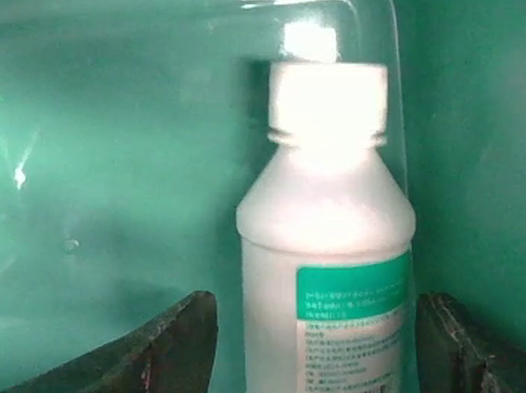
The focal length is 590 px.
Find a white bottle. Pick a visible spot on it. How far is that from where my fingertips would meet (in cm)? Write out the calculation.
Where the fingertips would meet: pixel (315, 302), depth ~ 14.9 cm
White bottle: pixel (324, 217), depth ~ 12.9 cm
Ahead = object depth - fingertip depth = 12.9 - 14.9 = -2.0 cm
Right of the fingertips ~ 0.3 cm
Down from the fingertips ~ -2.1 cm
Distance = sqrt(ahead**2 + right**2 + down**2) = sqrt((-2.0)**2 + 0.3**2 + (-2.1)**2) = 2.9 cm
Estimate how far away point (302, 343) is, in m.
0.137
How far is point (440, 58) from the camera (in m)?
0.131
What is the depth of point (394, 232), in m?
0.134
